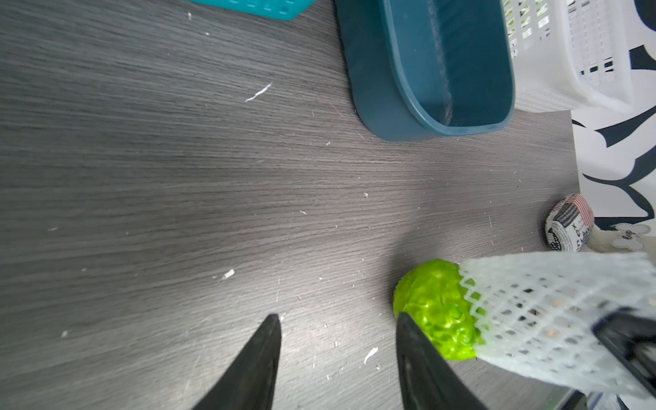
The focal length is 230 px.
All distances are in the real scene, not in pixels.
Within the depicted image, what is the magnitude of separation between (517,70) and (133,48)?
32.3 cm

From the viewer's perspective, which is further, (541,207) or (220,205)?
(541,207)

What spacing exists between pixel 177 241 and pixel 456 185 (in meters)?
0.275

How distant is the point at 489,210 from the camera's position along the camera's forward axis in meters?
0.304

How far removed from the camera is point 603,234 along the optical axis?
404mm

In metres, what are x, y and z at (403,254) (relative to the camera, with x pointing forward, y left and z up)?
(0.219, -0.067, -0.051)

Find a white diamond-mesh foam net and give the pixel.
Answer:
(533, 312)

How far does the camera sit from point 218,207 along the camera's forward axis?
0.471ft

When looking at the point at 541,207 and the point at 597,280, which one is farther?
the point at 541,207

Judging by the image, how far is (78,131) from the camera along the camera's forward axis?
0.114 meters

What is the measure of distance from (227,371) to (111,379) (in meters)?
0.101

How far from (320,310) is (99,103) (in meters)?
0.177

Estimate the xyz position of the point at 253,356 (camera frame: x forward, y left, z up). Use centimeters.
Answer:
(7.0, 2.4, -4.5)

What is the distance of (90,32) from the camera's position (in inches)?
4.70

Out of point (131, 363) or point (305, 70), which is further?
point (305, 70)

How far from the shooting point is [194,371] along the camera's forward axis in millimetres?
130

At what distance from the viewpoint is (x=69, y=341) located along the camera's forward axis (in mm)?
107

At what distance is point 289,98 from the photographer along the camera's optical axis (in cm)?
17.3
